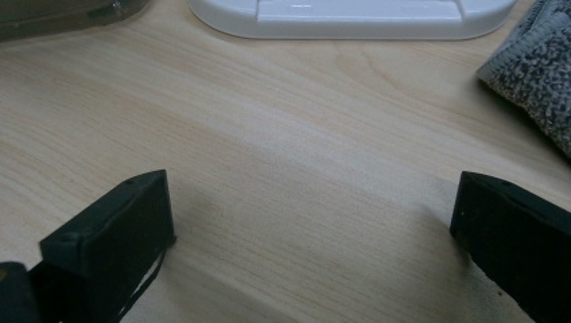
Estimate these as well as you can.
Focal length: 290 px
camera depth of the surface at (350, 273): 91 millimeters
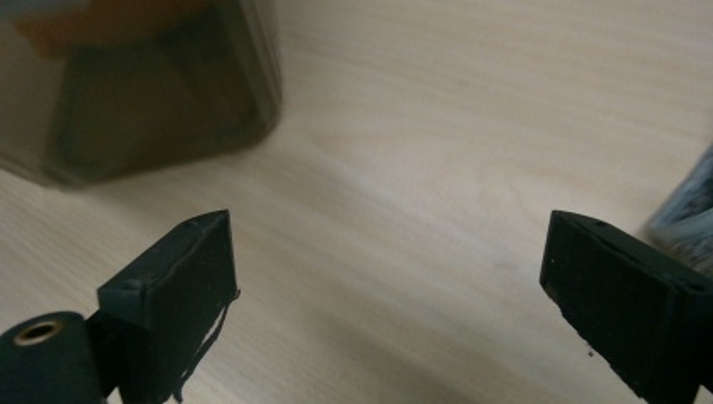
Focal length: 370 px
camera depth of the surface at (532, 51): 183 millimeters
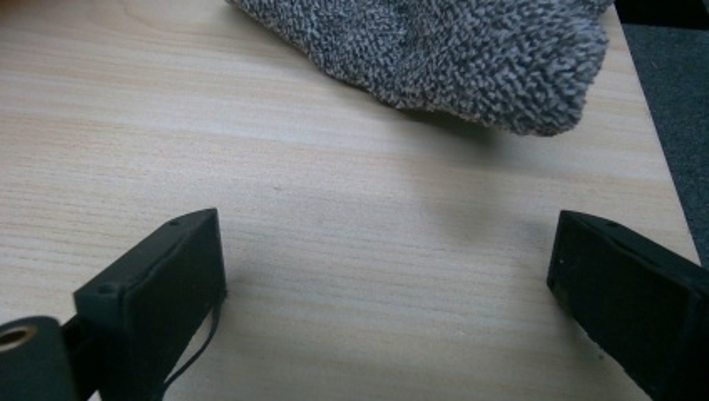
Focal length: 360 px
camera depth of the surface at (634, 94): 136 millimeters
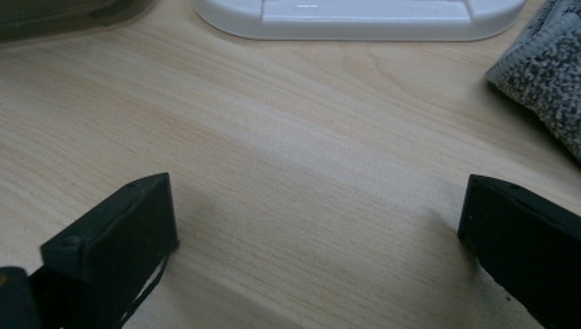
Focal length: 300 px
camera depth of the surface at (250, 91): 126 millimeters
